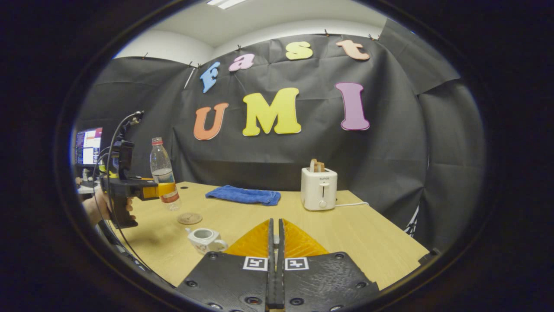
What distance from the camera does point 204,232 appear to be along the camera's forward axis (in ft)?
0.786

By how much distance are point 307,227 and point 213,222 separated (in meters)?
0.310

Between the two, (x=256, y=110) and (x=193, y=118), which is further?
(x=193, y=118)

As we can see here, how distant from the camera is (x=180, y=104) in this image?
1.026 m

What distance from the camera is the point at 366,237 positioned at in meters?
0.260

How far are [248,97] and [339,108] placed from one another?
0.579 meters

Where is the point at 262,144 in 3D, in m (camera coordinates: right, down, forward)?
(-0.091, -0.100, 0.782)

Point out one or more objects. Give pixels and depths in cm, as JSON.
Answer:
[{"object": "table", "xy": [346, 234], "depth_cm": 30.1}, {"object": "blue cloth", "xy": [243, 194], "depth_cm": 66.1}, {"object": "teapot", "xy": [203, 239], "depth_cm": 20.7}, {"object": "coaster", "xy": [189, 218], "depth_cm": 37.3}]

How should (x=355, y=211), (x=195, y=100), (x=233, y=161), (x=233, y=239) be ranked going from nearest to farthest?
1. (x=233, y=239)
2. (x=355, y=211)
3. (x=233, y=161)
4. (x=195, y=100)

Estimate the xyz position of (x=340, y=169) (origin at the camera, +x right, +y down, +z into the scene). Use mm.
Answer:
(328, 60, 674)

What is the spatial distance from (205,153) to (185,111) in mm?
585

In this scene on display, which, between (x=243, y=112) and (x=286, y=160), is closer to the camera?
(x=286, y=160)

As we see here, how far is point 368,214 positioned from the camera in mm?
394

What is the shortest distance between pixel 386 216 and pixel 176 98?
6.624 ft

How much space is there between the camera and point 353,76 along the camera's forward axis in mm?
576

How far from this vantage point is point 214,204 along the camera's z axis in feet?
1.798

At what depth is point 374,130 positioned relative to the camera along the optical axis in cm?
56.9

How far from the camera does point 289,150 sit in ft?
2.410
